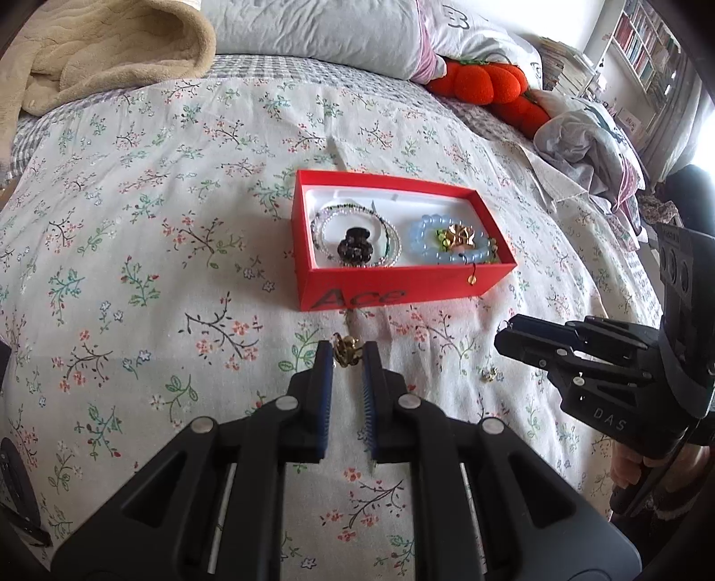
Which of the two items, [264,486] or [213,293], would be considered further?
[213,293]

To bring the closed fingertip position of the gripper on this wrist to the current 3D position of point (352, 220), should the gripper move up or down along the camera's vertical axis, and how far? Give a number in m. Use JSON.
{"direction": "up", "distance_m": 0.083}

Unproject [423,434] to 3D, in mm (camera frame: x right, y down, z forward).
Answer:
(21, 40, 62)

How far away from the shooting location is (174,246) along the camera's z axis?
0.631 feet

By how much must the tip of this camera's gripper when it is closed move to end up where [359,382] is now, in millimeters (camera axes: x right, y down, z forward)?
(10, 35, 50)

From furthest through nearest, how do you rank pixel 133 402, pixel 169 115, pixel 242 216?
pixel 169 115 → pixel 242 216 → pixel 133 402

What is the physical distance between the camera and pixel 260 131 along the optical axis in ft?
1.044

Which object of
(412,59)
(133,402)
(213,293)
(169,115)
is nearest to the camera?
(133,402)

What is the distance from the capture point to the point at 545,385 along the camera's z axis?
0.209 metres

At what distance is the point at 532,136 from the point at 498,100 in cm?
15.9

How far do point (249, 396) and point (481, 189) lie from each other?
17.05 inches

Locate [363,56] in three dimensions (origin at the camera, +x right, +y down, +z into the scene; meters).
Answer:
(0.044, -0.541, 0.498)

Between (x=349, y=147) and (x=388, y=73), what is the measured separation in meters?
0.424

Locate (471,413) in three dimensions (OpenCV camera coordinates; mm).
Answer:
(97, 102, 179)

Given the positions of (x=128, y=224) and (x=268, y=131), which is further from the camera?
(x=268, y=131)

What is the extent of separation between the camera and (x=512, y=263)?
207 mm

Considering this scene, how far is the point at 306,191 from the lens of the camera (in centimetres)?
20.2

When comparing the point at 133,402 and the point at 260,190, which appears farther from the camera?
the point at 260,190

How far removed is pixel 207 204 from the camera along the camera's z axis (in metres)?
0.225

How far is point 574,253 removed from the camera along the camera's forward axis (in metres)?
0.351

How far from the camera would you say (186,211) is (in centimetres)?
21.2

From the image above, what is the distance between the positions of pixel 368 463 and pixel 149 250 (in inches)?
9.04

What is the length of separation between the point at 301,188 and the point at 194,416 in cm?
16.9

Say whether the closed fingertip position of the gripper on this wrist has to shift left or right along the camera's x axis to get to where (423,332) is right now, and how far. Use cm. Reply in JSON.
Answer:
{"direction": "right", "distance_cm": 6.0}

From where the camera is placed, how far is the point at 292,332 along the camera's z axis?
7.37 inches

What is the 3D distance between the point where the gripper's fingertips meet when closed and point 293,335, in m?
0.066

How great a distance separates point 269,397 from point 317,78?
48.8cm
